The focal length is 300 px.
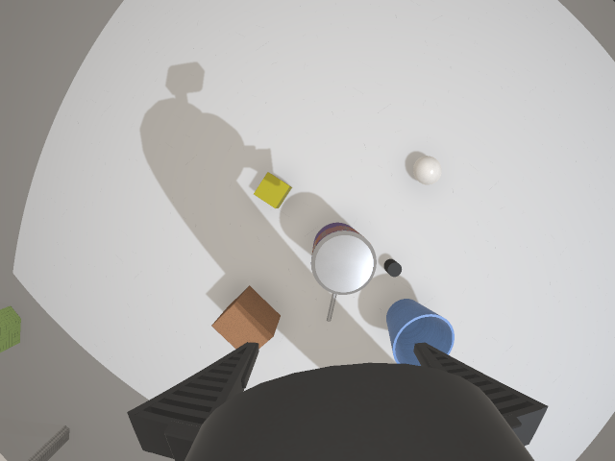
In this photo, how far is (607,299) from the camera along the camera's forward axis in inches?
15.70

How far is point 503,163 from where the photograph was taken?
0.388 metres

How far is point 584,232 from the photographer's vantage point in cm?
39.0

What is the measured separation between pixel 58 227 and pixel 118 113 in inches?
9.83

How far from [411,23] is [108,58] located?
0.532 m

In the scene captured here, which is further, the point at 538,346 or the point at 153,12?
the point at 538,346

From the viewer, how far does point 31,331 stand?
44.93 inches

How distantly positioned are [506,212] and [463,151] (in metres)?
0.122

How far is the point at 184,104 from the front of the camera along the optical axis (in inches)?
15.71

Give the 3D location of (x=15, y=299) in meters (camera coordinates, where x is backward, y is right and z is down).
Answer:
(-1.127, -1.742, 0.410)

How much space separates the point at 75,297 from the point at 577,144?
3.264 ft

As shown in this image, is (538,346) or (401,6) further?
(538,346)

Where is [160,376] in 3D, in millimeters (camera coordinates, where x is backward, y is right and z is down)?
(-447, -265, 265)

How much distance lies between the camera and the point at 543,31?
35.4 centimetres

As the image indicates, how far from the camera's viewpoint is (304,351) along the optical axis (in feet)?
1.406

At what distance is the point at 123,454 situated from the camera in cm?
119.6
